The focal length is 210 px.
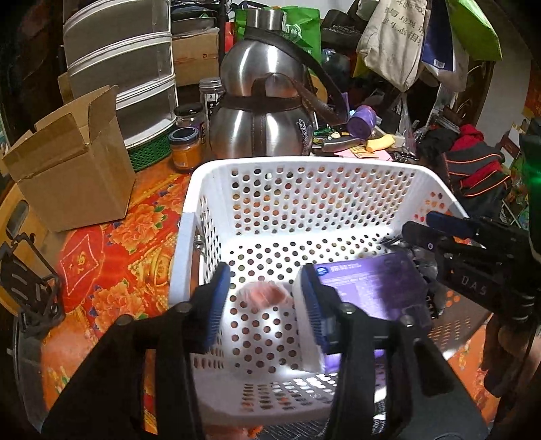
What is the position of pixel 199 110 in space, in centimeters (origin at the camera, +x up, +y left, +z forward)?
(20.2, 12.7, 35.5)

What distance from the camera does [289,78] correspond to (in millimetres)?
209

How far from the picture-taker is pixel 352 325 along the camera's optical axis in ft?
0.202

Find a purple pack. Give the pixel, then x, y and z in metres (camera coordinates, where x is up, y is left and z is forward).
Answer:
[372,288], at (-0.062, -0.091, 0.151)

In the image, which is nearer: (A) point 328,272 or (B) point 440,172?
(A) point 328,272

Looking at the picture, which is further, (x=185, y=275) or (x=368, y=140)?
(x=368, y=140)

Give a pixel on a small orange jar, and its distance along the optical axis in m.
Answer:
(184, 149), 0.335 m

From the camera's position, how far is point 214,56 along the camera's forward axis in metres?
0.583

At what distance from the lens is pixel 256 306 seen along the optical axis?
212 millimetres

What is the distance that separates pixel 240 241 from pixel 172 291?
0.159 meters

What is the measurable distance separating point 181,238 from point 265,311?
0.130m

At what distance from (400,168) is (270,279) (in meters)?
0.211

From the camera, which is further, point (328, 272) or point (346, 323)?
point (328, 272)

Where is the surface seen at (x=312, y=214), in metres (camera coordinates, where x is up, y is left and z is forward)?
(0.001, -0.058, 0.254)

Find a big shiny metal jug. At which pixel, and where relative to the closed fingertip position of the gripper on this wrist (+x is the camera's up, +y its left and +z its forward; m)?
(264, 112), offset (0.163, 0.001, 0.110)

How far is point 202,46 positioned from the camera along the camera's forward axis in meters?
0.536

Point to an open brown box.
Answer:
(71,169)

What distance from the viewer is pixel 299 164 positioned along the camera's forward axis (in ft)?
0.667

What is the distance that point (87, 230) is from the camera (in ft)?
0.879

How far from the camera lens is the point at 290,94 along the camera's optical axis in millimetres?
228

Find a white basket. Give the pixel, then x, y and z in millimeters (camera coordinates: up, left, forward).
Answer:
(304, 162), at (52, -40, 204)

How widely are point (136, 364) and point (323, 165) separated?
0.714ft
